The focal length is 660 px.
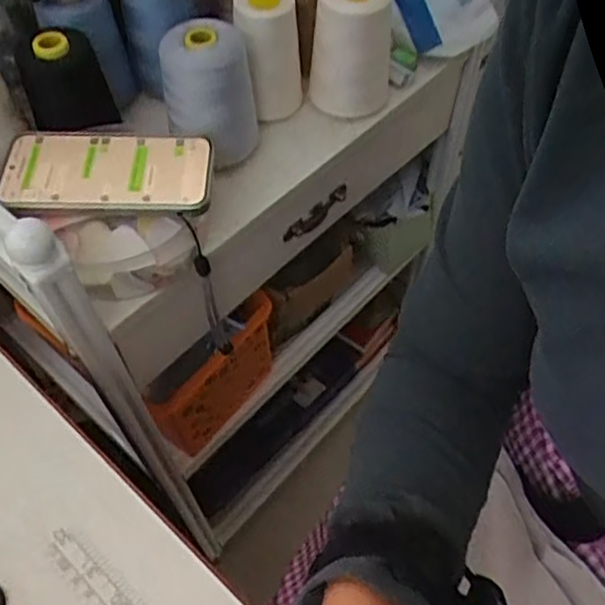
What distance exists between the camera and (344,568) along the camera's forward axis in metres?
0.292

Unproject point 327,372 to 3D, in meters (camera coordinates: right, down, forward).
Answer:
(0.041, 0.114, 1.075)

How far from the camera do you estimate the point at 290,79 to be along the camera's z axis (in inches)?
23.00

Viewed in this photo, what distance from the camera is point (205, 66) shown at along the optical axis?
49.5 centimetres

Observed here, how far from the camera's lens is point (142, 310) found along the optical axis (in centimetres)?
49.7

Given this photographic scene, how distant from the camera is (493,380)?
390 mm

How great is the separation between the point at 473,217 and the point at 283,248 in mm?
276

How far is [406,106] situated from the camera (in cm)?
63.9

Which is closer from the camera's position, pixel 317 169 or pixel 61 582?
pixel 61 582

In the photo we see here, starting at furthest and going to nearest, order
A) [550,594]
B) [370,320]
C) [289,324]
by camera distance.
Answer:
[370,320], [289,324], [550,594]

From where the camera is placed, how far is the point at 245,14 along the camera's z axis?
53.4cm

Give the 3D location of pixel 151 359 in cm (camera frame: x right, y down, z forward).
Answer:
(-12.6, 4.8, 55.5)

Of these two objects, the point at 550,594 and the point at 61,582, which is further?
the point at 550,594

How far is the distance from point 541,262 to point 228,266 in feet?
1.078

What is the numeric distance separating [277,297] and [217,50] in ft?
0.905

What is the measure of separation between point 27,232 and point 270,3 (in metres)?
0.282

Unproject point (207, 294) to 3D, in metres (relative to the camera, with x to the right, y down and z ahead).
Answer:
(-0.076, -0.006, 0.530)

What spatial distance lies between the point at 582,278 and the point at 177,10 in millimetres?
444

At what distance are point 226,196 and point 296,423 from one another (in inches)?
22.63

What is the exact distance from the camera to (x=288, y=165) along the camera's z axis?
1.863ft

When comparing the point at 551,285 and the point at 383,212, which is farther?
the point at 383,212

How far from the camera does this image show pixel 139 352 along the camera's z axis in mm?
531

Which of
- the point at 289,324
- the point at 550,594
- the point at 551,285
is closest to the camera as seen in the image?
the point at 551,285
